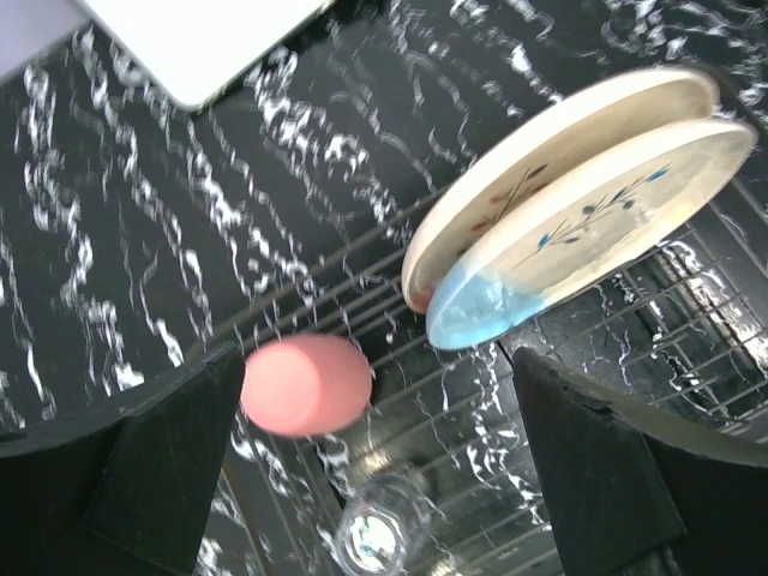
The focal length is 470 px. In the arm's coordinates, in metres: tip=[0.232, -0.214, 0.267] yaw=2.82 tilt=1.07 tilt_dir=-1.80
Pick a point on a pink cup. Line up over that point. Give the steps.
Pink cup: pixel (307, 384)
Spot straight below the gripper: (431, 375)
Gap right in the picture ≈ -0.066 m
Gap up in the picture ≈ -0.009 m
Picture right, in the arm's axes = (cos(yaw), sin(yaw)) = (cos(2.82), sin(2.82)) = (-0.949, 0.316)
Picture up, in the arm's axes = (-sin(yaw), cos(yaw)) = (-0.316, -0.949)
Move = gap right · picture right + gap up · picture up = -0.066 · (-0.949, 0.316) + (-0.009) · (-0.316, -0.949) = (0.065, -0.012) m
Target = tip + move = (0.232, -0.214) + (0.065, -0.012) = (0.297, -0.226) m
Length of the move = √(0.065² + (-0.012)²) = 0.066 m
Already lined up (within 0.02 m)? 0.066 ≥ 0.02, so no
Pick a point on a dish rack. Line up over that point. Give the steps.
Dish rack: pixel (670, 333)
Spot straight below the gripper: (431, 375)
Gap right in the picture ≈ 0.193 m
Gap up in the picture ≈ 0.035 m
Picture right, in the arm's axes = (cos(yaw), sin(yaw)) = (cos(2.82), sin(2.82)) = (-0.949, 0.316)
Picture up, in the arm's axes = (-sin(yaw), cos(yaw)) = (-0.316, -0.949)
Move = gap right · picture right + gap up · picture up = 0.193 · (-0.949, 0.316) + 0.035 · (-0.316, -0.949) = (-0.194, 0.028) m
Target = tip + move = (0.232, -0.214) + (-0.194, 0.028) = (0.038, -0.186) m
Length of the move = √((-0.194)² + 0.028²) = 0.196 m
Already lined up (within 0.02 m)? 0.196 ≥ 0.02, so no
